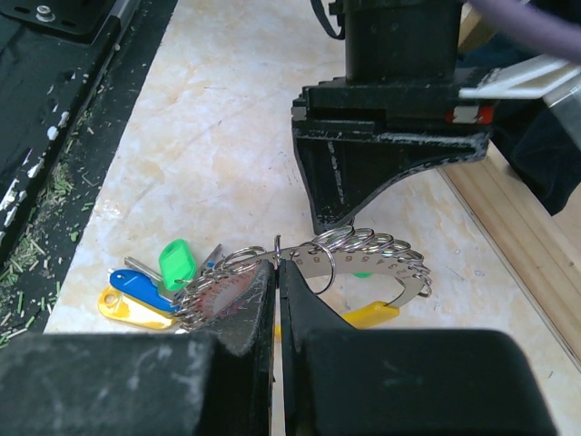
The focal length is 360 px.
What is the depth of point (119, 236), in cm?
23.7
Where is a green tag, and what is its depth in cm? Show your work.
Location: (176, 259)
Opposite edges: (161, 272), (193, 258)
Span in pixels = sqrt((193 - 161)**2 + (272 - 258)**2) = 35 px
Physical span ~ 2.1 cm
Depth = focal length * physical span / span in pixels = 360 * 2.1 / 35 = 21.6 cm
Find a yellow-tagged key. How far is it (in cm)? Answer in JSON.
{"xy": [378, 312], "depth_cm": 19.0}
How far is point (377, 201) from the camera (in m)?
0.31
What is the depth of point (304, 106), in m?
0.18
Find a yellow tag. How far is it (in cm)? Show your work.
Location: (118, 306)
Opposite edges: (99, 296), (164, 328)
Span in pixels = sqrt((164 - 99)**2 + (328 - 296)**2) = 72 px
Physical span ~ 4.4 cm
Depth = focal length * physical span / span in pixels = 360 * 4.4 / 72 = 22.0 cm
